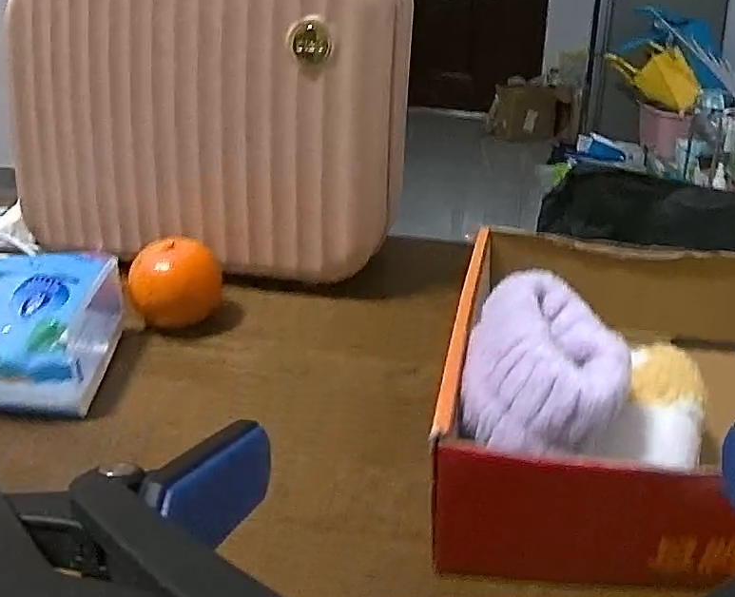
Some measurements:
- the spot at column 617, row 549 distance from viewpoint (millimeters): 252
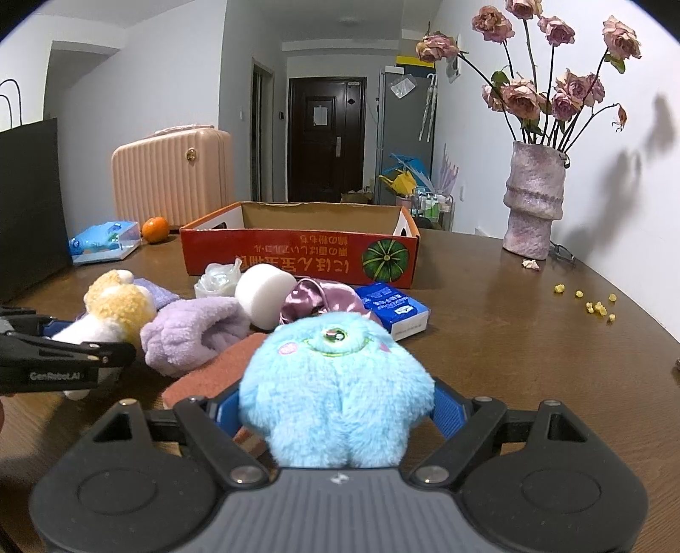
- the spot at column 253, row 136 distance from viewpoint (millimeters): 3385
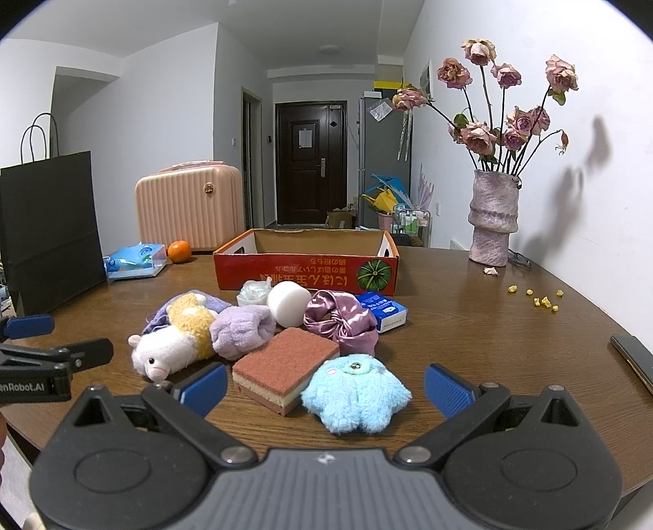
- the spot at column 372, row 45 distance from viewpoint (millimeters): 2915
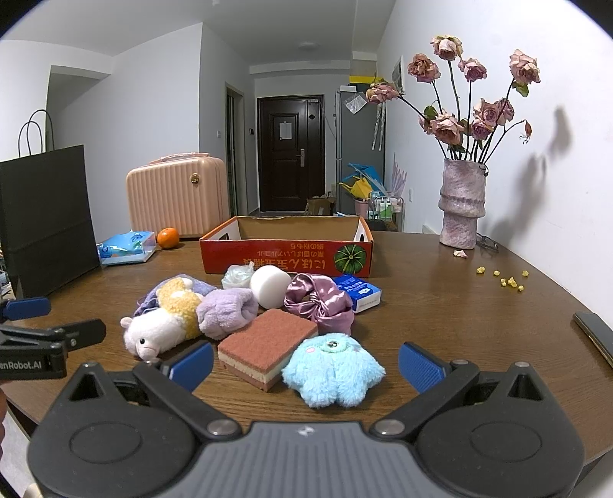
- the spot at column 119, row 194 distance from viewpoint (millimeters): 2879
